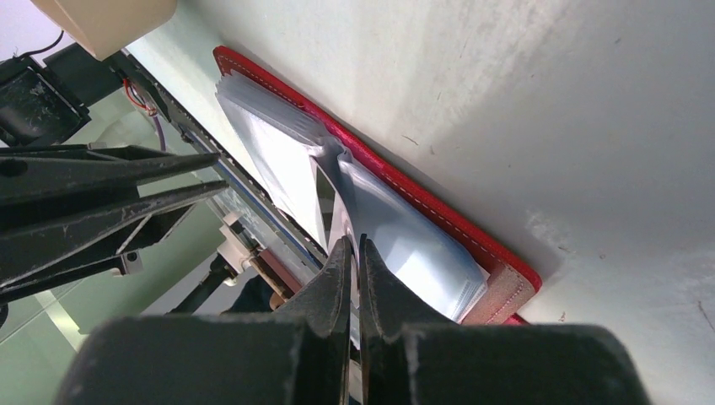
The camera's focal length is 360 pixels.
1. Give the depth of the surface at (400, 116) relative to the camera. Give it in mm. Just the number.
100
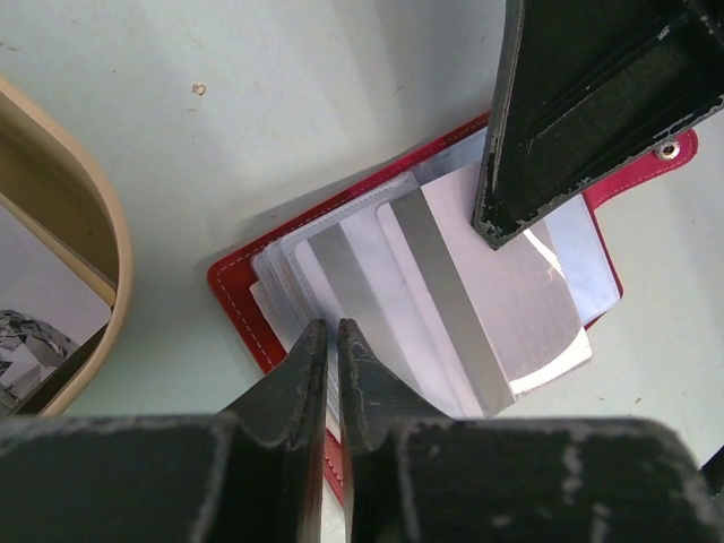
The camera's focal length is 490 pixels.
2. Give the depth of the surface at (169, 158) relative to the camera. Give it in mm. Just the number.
147
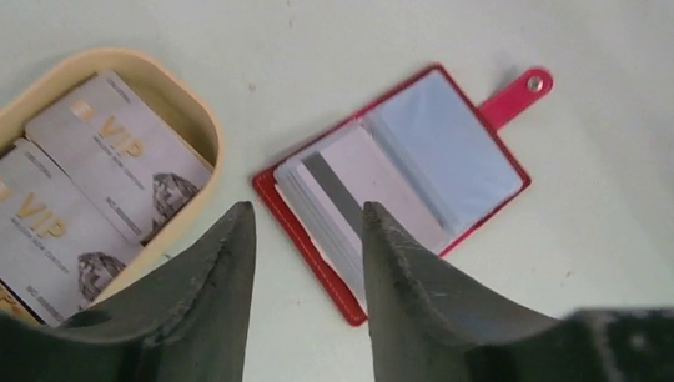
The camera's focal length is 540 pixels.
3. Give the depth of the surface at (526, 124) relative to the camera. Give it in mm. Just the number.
381
